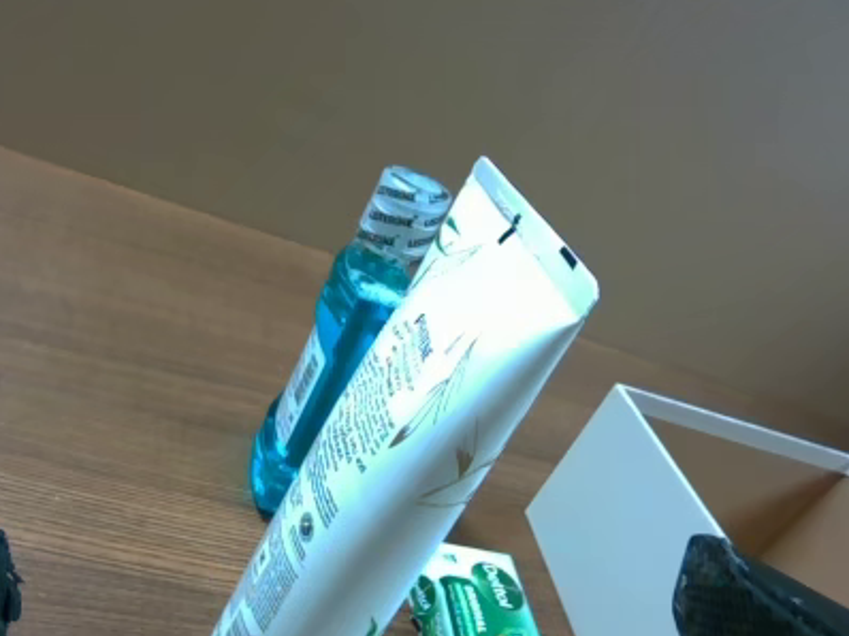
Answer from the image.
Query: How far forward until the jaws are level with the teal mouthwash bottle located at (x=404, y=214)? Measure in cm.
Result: Approx. 20.5 centimeters.
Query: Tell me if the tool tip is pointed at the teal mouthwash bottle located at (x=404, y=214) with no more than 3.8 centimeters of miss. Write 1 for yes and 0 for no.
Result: 1
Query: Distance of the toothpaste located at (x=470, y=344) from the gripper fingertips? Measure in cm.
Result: It measures 6.7 centimeters.
